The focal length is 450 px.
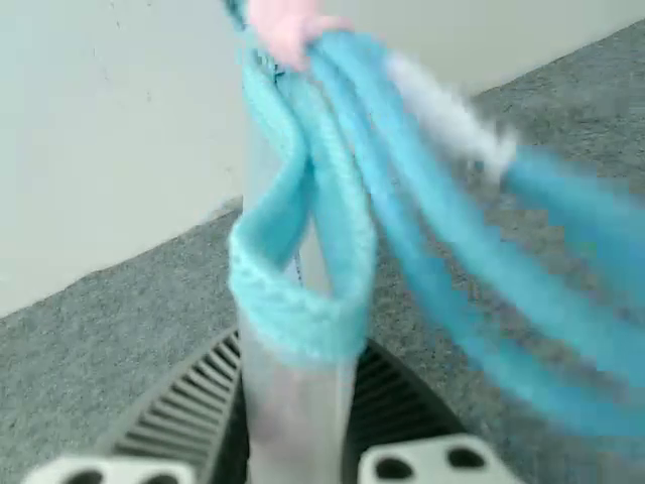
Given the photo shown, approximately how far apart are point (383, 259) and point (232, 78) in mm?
223

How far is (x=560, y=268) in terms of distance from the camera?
0.269m

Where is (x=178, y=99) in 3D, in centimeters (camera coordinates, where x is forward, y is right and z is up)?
(40.4, -12.4, 12.8)

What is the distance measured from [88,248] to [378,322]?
11.87 inches

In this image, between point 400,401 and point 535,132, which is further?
point 535,132

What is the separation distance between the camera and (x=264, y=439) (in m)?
0.099

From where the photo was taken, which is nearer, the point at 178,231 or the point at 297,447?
the point at 297,447

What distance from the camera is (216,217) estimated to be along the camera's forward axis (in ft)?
1.304

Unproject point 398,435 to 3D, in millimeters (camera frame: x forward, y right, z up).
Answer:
(81, 14, -34)

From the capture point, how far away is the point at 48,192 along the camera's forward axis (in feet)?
1.342

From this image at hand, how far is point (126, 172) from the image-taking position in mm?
424

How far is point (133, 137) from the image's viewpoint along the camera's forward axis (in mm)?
409

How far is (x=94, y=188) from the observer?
421 mm

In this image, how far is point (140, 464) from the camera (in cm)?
7.0

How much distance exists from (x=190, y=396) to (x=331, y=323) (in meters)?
0.030

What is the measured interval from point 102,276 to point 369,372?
1.148ft

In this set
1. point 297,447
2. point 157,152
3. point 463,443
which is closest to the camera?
point 463,443
